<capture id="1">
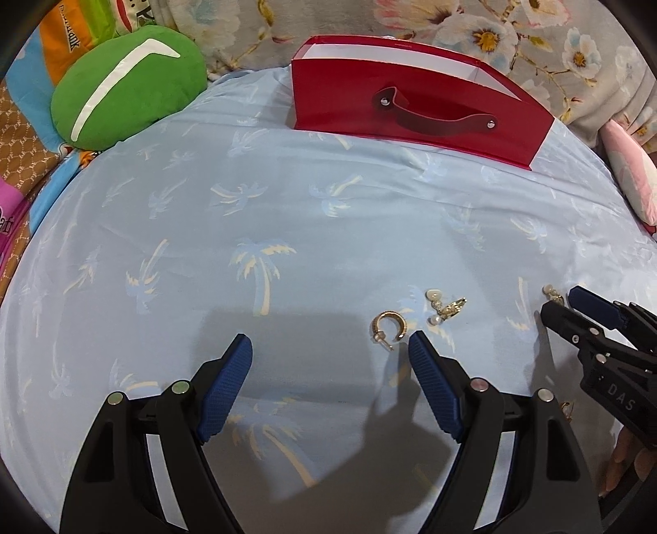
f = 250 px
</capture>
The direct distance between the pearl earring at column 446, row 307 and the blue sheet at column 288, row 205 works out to 12.9 cm.
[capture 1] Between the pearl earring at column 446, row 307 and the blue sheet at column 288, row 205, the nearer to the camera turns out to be the pearl earring.
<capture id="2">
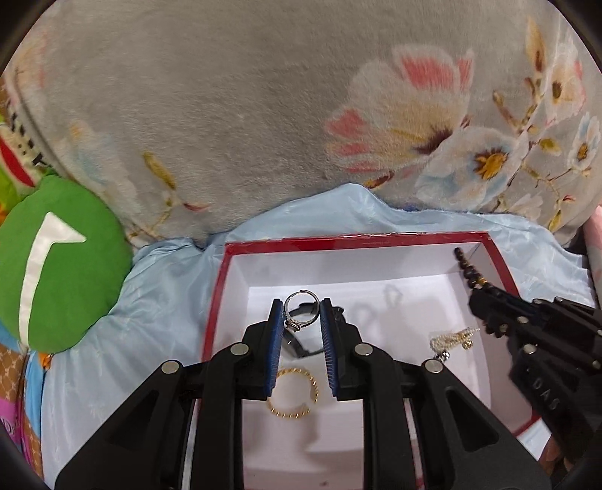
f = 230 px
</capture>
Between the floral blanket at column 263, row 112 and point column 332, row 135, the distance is 8.0 cm.
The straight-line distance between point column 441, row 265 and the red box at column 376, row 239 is 12.3 cm.
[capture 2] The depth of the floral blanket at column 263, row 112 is 21.3 cm.
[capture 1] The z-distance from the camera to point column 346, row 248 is 15.9 cm.
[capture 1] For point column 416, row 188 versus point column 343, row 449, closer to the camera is point column 343, row 449.
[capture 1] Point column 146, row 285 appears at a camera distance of 14.0 cm.
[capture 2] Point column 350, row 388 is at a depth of 6.6 cm.
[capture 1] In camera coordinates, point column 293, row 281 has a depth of 14.5 cm.
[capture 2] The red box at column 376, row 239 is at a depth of 23.7 cm.
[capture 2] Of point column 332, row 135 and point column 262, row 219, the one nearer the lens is point column 332, row 135.
